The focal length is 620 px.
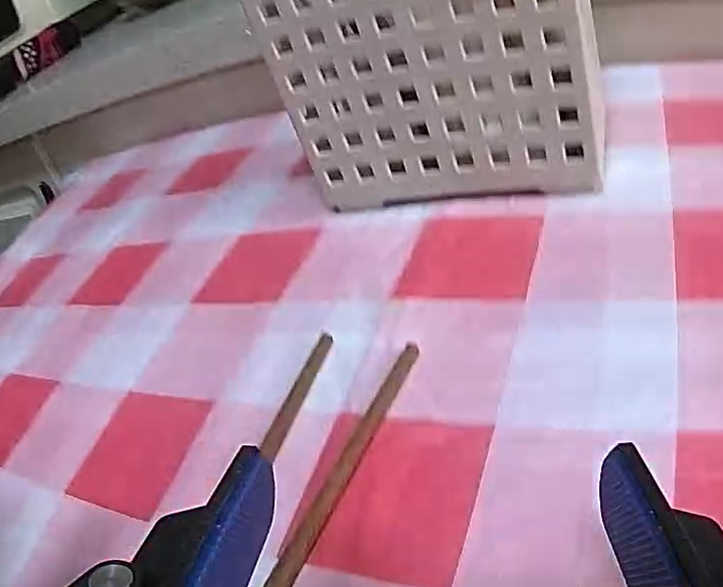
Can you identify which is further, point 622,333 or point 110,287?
point 110,287

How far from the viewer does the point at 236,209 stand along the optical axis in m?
0.375

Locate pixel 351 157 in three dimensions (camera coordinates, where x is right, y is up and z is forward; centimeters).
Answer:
(-0.6, 6.6, 29.8)

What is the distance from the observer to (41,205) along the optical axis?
2.308 ft

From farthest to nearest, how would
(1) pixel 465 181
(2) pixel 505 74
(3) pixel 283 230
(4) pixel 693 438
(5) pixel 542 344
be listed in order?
(3) pixel 283 230, (1) pixel 465 181, (2) pixel 505 74, (5) pixel 542 344, (4) pixel 693 438

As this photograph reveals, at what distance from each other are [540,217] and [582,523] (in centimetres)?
14.9

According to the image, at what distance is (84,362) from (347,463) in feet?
0.581

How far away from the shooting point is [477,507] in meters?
0.169

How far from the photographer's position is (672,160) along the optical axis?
26.8cm

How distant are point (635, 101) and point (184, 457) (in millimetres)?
302

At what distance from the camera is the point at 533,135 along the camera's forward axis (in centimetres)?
25.7

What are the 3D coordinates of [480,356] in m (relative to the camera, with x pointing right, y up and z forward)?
(0.041, -0.022, 0.214)

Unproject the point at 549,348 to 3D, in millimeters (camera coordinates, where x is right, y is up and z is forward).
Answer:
(64, -19, 206)

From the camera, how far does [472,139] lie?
0.882 feet

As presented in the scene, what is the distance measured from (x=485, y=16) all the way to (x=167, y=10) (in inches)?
21.79

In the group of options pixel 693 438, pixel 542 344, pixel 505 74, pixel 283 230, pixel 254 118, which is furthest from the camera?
pixel 254 118

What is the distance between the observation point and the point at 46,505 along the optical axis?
0.230 m

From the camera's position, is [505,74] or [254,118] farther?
[254,118]

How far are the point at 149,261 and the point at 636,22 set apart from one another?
33.4 centimetres

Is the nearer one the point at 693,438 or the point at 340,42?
the point at 693,438

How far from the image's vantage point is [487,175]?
0.279 metres

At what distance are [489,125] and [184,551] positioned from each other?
22.8 centimetres

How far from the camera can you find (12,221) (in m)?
0.756
